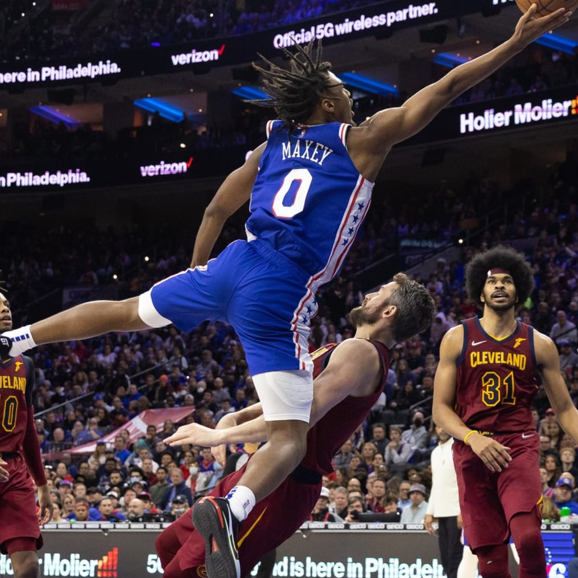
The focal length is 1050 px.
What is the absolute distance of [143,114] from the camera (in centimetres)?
3575

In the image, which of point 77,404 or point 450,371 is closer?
point 450,371

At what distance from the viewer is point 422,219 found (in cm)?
2784

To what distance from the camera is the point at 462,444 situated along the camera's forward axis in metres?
6.64

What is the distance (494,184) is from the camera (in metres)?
27.3

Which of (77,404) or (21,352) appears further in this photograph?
(77,404)

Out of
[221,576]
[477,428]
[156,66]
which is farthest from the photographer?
[156,66]

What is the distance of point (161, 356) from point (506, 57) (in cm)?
2042

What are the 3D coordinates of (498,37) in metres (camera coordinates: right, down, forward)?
(5.60, -6.73, 28.11)

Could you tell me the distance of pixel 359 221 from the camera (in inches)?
204

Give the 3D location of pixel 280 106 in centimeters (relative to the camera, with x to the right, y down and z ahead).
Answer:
(-4, -92, 532)

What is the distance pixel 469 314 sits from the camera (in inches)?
777

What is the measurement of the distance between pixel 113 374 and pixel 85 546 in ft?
38.6

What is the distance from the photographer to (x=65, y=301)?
31765 millimetres

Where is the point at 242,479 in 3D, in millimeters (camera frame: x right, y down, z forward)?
(-210, 852, 4725)

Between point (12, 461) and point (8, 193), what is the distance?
2685 cm

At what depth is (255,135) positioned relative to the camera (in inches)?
1153

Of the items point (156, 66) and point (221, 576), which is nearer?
point (221, 576)

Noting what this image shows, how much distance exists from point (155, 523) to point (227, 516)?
8846 millimetres

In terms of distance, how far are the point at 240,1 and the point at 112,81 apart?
4523 mm

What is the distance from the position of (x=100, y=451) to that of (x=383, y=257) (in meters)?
10.9

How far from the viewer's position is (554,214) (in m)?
24.0

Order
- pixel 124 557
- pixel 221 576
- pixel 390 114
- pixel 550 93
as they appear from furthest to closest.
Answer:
1. pixel 550 93
2. pixel 124 557
3. pixel 390 114
4. pixel 221 576
